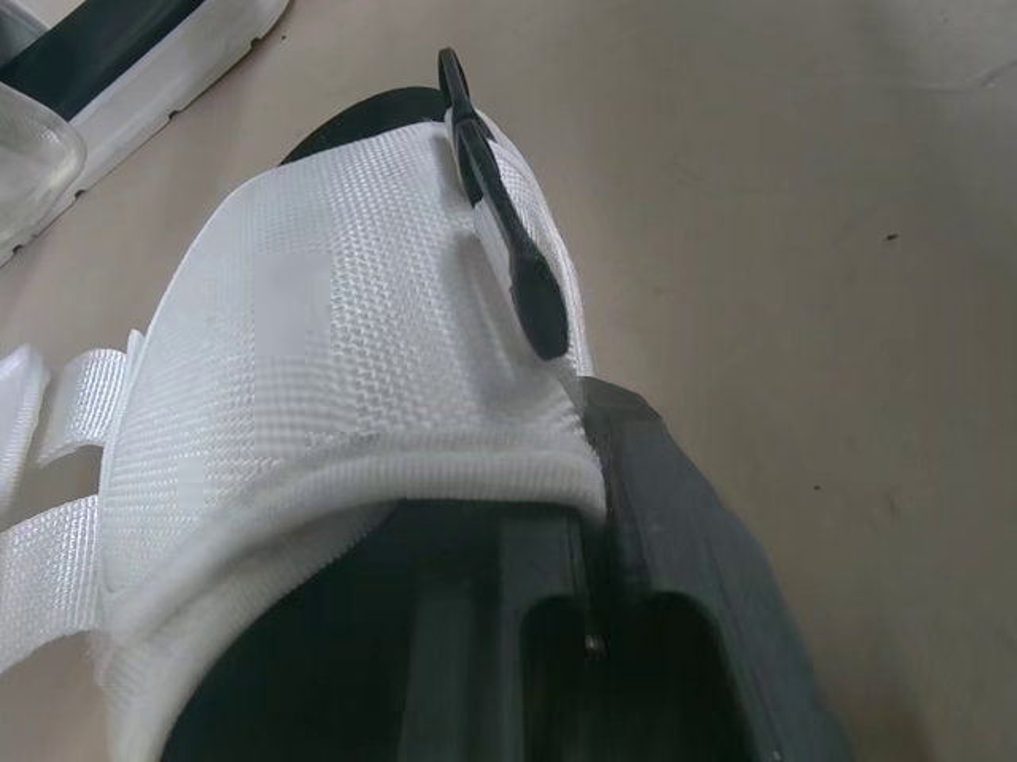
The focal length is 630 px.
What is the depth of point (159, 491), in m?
0.078
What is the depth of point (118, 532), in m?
0.084
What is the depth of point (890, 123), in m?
0.133
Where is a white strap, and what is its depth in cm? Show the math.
Location: (89, 381)
Endpoints: (69, 452), (99, 350)
Size in pixels = √((99 − 69)² + (452 − 350)²) = 106 px
Physical size ≈ 2.4 cm
Depth = focal length × physical size / size in pixels = 630 × 2.4 / 106 = 14.3 cm
